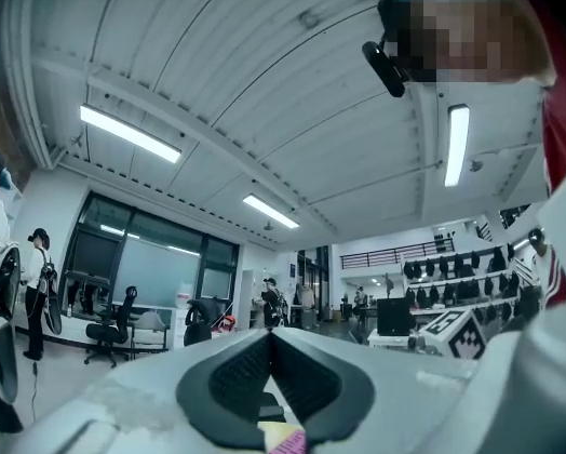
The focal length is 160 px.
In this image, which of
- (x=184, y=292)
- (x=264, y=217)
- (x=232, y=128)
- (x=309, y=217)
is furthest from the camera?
(x=264, y=217)

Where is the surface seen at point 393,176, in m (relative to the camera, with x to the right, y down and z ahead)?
(1.577, -0.737, 2.103)

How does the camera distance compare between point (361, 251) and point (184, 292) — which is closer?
point (184, 292)

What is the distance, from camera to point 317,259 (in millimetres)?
5303

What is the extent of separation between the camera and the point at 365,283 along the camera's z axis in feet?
18.27

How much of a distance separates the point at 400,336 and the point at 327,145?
2.37m

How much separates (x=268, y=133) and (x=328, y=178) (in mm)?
1081

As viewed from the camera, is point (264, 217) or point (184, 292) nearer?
point (184, 292)

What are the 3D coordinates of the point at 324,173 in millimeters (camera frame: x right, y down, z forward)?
(578, -742, 2216)

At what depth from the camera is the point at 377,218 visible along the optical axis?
3.22 metres

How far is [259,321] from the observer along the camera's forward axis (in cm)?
316.0

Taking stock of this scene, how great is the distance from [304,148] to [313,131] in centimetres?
25.5

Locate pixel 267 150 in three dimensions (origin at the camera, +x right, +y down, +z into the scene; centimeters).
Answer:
(-17.5, -92.7, 189.4)

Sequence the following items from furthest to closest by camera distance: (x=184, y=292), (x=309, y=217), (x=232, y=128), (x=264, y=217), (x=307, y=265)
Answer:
(x=307, y=265)
(x=264, y=217)
(x=309, y=217)
(x=184, y=292)
(x=232, y=128)

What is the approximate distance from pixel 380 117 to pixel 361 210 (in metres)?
1.84

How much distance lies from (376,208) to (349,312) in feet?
13.27

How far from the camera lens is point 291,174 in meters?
2.27

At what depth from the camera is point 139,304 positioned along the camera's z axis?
81.68 inches

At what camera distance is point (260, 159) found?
2.02 meters

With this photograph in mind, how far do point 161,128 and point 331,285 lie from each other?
5992mm

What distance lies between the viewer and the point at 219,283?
347.8 cm

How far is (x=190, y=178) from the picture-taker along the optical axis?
2291 millimetres
